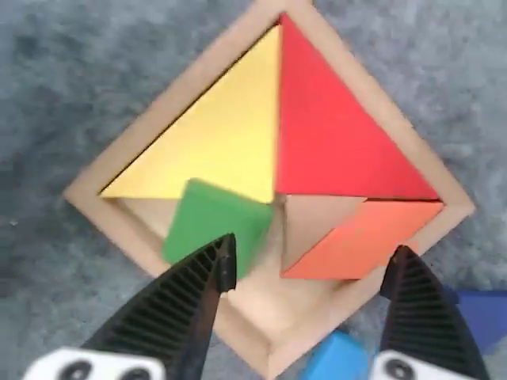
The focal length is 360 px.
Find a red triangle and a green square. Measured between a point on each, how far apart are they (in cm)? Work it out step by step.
Red triangle: pixel (335, 152), depth ≈ 14.6 cm
Green square: pixel (210, 211), depth ≈ 14.1 cm
Gap in the image plane ≈ 5.5 cm
Depth gap = 14.6 − 14.1 = 0.5 cm
Distance = √(gap in the image plane² + depth gap²) = √(5.5² + 0.5²) = 5.5 cm
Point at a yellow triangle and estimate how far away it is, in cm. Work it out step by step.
Location: (220, 142)
Opposite edges: (188, 109), (272, 196)
Size in pixels = √((272 − 188)² + (196 − 109)²) = 121 px
Actual size ≈ 4.8 cm
Distance = focal length × actual size / size in pixels = 360 × 4.8 / 121 = 14.3 cm
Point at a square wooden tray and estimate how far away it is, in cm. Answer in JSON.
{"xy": [273, 318], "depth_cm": 16.4}
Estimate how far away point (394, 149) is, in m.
0.146
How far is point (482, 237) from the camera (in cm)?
16.5
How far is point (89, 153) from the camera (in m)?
0.150
